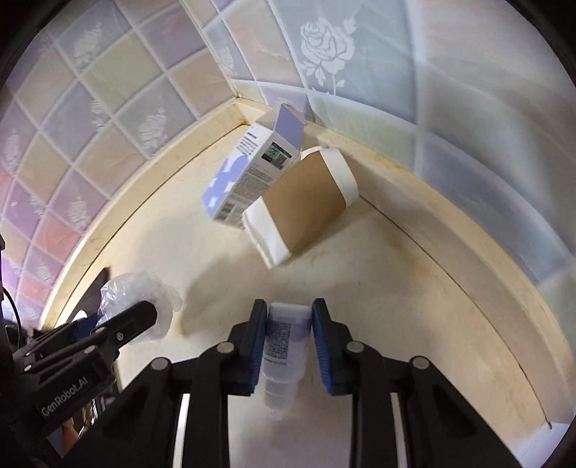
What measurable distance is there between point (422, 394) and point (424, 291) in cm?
8.6

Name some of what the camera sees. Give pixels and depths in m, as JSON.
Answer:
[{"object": "small white bottle", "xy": [286, 346], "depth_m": 0.106}]

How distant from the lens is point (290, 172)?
14.8 centimetres

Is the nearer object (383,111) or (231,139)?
(383,111)

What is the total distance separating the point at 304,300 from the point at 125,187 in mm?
328

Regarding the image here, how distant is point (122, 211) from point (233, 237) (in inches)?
9.84

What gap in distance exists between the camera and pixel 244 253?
18.1 centimetres

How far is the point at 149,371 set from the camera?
57mm

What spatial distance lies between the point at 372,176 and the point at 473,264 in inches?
3.38

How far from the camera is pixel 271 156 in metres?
0.157

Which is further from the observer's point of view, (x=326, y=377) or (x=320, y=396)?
(x=320, y=396)

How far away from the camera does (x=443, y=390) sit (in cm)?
4.7

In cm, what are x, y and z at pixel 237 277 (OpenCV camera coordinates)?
(-4.1, 2.5, 17.2)

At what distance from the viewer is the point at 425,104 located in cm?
6.8

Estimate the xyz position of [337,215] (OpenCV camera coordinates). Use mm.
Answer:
(35, -21, 151)

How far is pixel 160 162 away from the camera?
0.279 metres

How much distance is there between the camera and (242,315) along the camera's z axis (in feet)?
0.506

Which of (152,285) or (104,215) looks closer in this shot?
(152,285)
